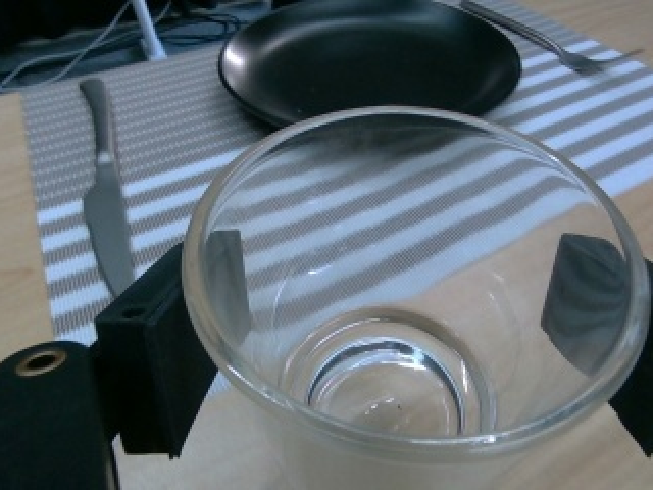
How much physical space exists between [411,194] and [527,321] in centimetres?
4.5

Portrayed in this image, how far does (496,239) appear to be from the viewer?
0.372 feet

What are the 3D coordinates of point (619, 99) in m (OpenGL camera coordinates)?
(0.217, 0.108, -0.313)

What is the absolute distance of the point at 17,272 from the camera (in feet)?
0.758

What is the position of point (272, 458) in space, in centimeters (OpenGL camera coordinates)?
(-2.0, -7.9, -16.4)

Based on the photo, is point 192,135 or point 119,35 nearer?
point 192,135

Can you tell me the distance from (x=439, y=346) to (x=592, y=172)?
7.41 inches

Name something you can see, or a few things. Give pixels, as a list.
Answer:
- glass (413, 297)

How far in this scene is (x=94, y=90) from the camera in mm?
333

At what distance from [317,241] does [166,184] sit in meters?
0.174

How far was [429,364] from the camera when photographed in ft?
0.478

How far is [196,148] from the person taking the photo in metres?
0.292

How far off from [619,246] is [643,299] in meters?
0.012

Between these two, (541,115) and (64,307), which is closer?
(64,307)

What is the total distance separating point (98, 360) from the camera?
0.228 feet

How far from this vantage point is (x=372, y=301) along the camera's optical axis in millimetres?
146

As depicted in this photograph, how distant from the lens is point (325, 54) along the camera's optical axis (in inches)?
13.78

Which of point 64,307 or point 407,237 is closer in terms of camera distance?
point 407,237
